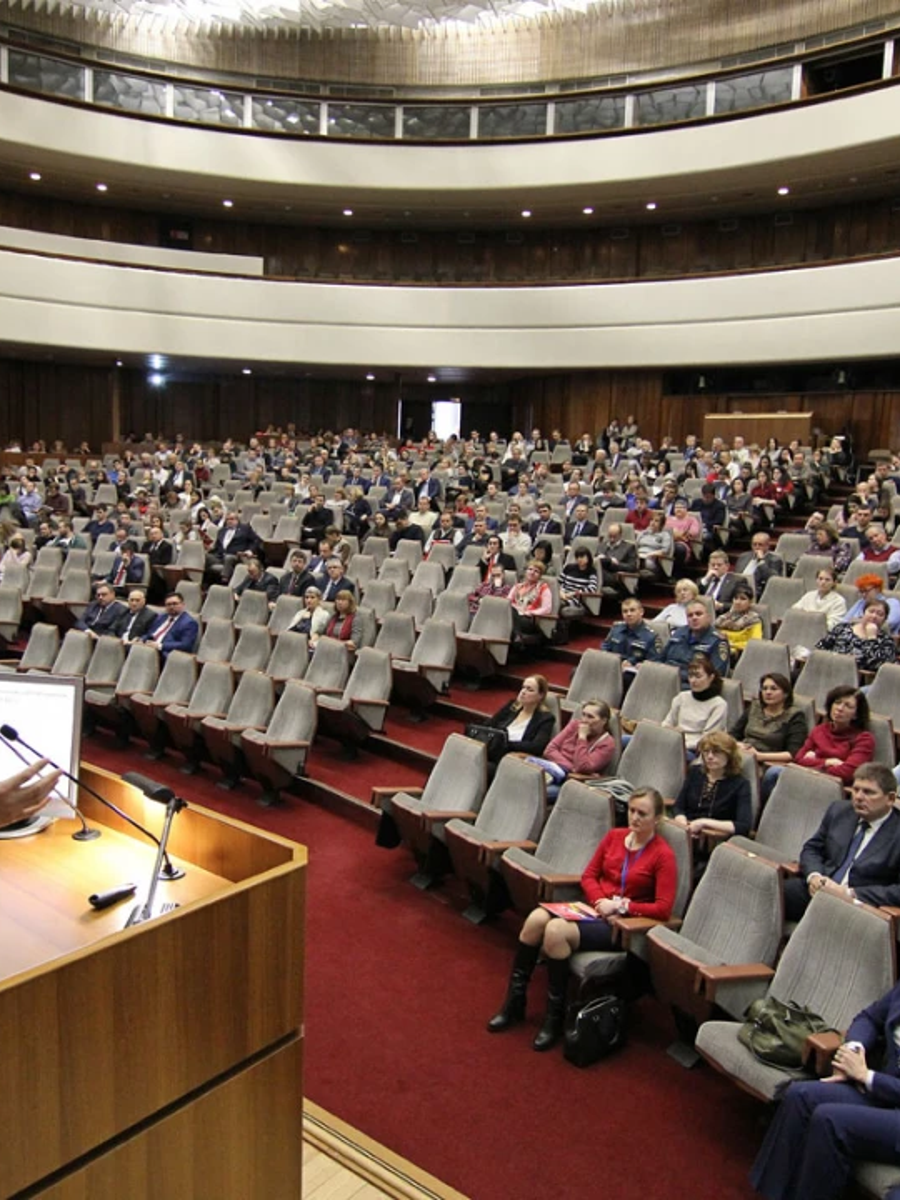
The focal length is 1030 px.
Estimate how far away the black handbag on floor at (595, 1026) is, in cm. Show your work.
Endpoints: (597, 996), (597, 1062)
True size ≈ 20.6 cm
Size in the image = 1062 - 996 = 66 px
Distance from the camera = focal length * true size / size in the image = 1030 * 20.6 / 66 = 321.5 cm
